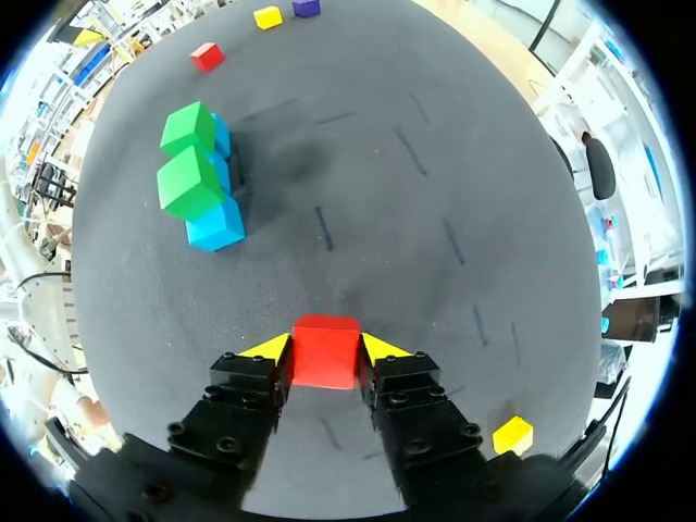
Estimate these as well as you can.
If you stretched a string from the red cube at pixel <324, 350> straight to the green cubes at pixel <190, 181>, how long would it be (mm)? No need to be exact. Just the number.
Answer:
108
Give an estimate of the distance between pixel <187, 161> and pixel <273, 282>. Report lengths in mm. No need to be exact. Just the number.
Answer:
95
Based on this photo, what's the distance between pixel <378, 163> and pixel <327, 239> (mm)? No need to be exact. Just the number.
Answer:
68
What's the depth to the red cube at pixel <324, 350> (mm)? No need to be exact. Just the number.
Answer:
96
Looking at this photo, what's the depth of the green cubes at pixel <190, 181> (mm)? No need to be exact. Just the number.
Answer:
100
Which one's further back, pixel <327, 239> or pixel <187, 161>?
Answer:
pixel <327, 239>
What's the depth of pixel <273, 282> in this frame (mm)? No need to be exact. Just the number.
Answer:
150
